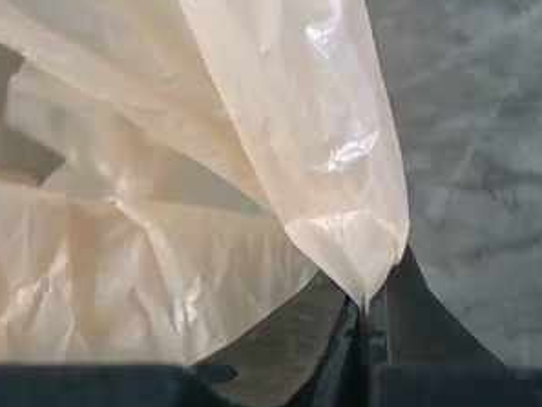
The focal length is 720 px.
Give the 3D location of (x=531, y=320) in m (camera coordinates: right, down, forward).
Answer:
(0.072, 0.033, 0.193)

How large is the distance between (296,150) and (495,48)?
0.10 m

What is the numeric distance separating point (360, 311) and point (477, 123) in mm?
116

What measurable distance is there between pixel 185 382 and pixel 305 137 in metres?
0.09

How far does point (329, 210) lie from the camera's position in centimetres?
12.2

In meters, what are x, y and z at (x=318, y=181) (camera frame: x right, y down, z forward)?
(0.008, -0.004, 0.122)

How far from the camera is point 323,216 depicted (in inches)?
4.80

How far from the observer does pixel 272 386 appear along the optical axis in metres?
0.07

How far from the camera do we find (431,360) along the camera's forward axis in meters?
0.08

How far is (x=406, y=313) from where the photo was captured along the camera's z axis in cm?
9.6

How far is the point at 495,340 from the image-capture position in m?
0.20

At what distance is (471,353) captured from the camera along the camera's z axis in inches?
3.28

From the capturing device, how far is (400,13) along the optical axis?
0.21 meters

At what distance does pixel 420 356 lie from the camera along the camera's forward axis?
3.22 inches

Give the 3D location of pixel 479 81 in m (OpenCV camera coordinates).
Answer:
(0.060, -0.035, 0.200)
